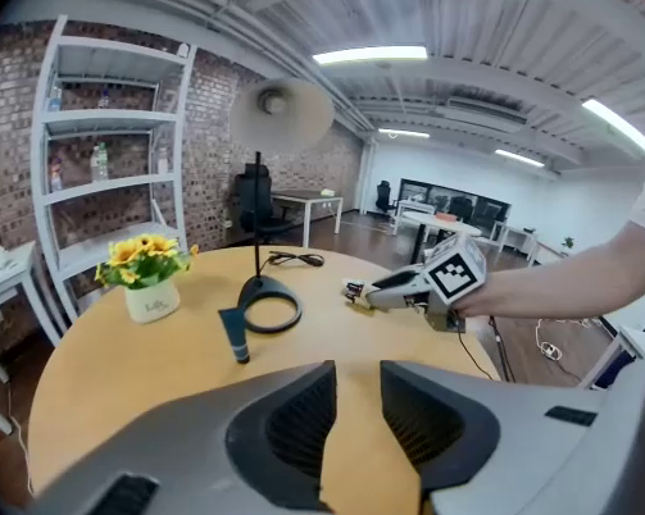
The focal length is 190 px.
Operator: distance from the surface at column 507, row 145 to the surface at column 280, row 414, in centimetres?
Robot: About 653.5 centimetres, straight-line.
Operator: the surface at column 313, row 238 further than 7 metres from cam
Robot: No
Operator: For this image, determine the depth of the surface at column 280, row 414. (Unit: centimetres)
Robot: I'd say 6.2 centimetres.
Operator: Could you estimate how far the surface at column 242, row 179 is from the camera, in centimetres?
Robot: Roughly 217.9 centimetres.
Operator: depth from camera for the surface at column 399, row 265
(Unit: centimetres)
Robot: Looks like 272.8 centimetres.
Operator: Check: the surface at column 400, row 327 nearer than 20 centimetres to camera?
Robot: No
